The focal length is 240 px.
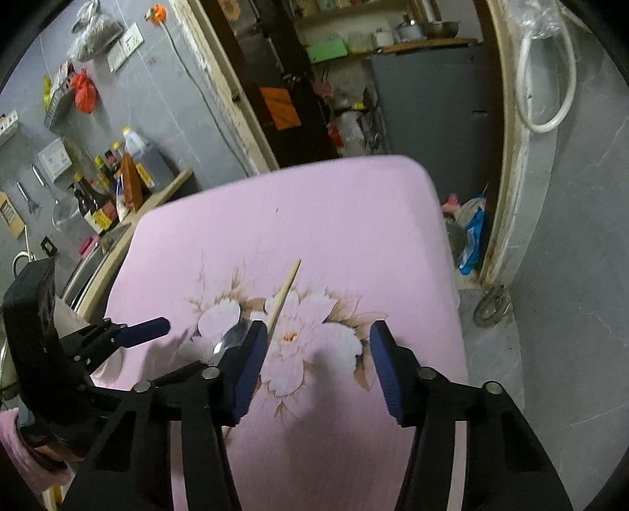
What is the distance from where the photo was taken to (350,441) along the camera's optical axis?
0.367 ft

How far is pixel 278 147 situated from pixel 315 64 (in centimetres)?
122.2

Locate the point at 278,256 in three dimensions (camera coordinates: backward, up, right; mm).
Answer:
(-239, 9, -37)

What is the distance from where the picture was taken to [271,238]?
0.845 ft

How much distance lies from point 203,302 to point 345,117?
58.63 inches

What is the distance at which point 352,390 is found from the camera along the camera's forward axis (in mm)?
133

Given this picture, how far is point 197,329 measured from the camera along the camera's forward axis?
213 millimetres

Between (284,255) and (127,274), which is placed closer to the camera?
(284,255)

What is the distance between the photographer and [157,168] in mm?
574

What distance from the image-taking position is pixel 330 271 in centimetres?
20.3

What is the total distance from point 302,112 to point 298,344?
52.49 inches

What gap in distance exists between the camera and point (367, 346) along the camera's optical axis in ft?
0.49

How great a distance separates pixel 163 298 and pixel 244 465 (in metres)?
0.23

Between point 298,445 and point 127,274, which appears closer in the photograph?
point 298,445

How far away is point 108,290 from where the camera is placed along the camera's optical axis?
402 millimetres

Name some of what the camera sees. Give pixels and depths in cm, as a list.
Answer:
- grey cabinet [429, 102]: 66.1 cm

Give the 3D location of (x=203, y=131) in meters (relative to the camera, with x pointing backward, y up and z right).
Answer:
(-0.550, 0.375, -0.316)

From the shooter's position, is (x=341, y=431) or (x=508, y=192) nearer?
(x=341, y=431)
